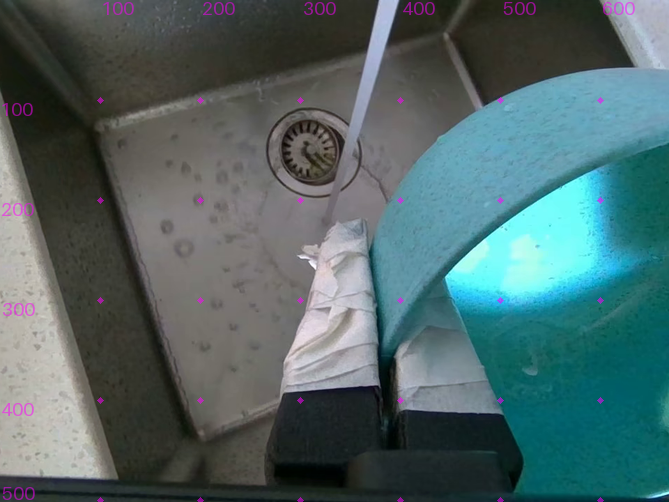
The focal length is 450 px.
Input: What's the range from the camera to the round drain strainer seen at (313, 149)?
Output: ~57.1 cm
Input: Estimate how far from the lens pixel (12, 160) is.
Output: ~29.0 cm
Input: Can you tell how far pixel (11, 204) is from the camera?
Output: ~28.3 cm
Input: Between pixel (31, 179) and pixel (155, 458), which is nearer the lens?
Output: pixel (31, 179)
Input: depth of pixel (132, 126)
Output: ~53.1 cm
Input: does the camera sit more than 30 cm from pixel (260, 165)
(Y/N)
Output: Y
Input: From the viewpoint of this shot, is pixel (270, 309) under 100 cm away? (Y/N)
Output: Y
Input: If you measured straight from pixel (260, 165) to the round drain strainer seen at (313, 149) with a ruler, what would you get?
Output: ~6.9 cm
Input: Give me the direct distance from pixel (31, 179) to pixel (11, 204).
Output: ~2.9 cm
